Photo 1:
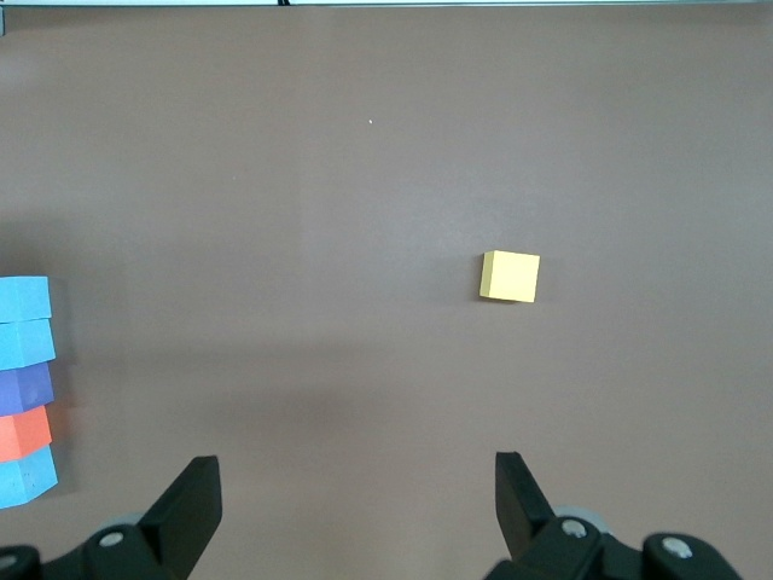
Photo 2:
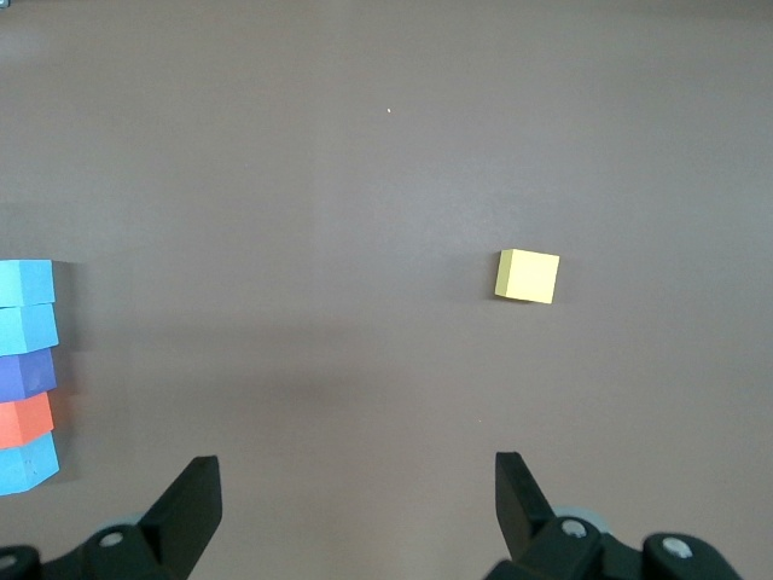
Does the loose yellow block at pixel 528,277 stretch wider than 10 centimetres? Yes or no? No
